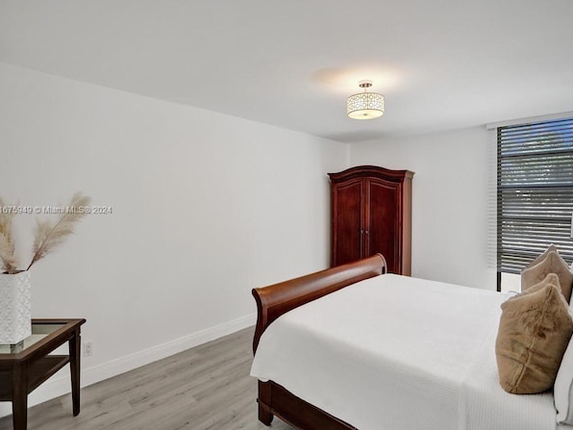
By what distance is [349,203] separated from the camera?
14.4ft

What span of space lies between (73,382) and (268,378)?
1309 mm

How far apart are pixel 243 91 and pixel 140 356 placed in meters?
2.44

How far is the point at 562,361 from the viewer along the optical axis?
47.2 inches

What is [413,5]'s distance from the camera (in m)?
1.44

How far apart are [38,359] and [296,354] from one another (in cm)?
148

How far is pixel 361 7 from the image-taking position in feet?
4.81

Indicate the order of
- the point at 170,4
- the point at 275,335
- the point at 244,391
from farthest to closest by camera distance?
the point at 244,391 > the point at 275,335 > the point at 170,4

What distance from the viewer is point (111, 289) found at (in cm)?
262

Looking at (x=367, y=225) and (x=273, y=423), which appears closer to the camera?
(x=273, y=423)

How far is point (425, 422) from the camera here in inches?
51.9

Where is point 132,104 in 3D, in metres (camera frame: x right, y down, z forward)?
(-1.31, -0.94, 2.68)

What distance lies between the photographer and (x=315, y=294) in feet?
8.02

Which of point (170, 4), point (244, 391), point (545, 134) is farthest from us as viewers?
point (545, 134)

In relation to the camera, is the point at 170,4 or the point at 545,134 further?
the point at 545,134

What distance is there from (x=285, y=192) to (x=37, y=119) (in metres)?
2.53

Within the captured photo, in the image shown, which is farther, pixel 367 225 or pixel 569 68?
pixel 367 225

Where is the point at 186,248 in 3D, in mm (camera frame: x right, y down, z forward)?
(-976, 329, 3105)

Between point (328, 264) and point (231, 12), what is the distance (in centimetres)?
376

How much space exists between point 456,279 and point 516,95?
7.41 ft

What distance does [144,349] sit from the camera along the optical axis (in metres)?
2.81

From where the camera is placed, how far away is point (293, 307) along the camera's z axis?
2245mm

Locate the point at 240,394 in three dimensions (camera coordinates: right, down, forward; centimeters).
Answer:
(-34, 133, 234)
